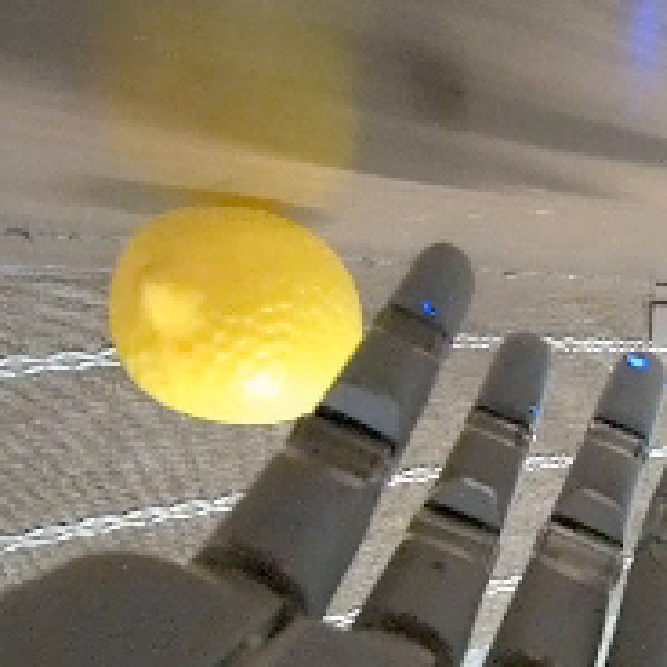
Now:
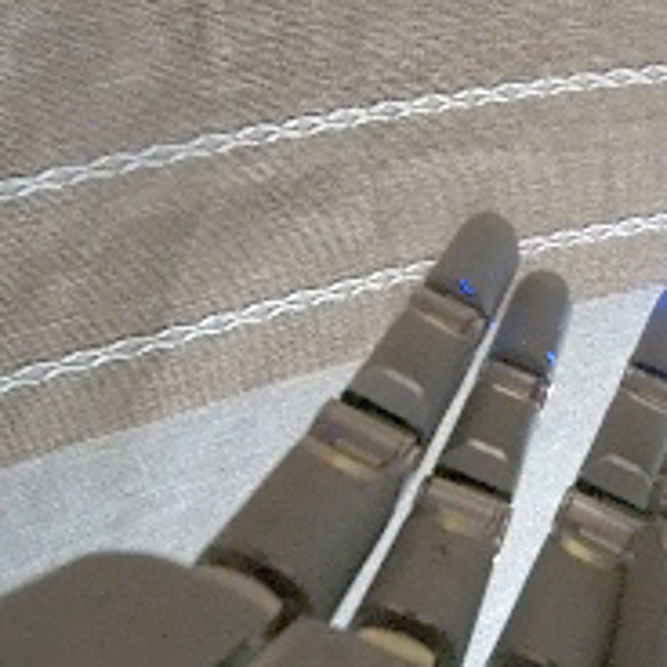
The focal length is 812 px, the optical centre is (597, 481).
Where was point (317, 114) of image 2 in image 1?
[64, 523]
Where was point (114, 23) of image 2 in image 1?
out of view
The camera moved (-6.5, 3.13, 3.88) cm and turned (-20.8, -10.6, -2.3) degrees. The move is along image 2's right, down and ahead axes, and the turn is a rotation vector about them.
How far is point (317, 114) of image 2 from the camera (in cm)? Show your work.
Match in image 1: (64, 523)
Lens distortion: small, but non-square pixels can throw off triangulation
Estimated depth: about 53.5 cm
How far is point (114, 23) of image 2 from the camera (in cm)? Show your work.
Match in image 1: out of view, so can't triangulate
Estimated depth: about 47.3 cm
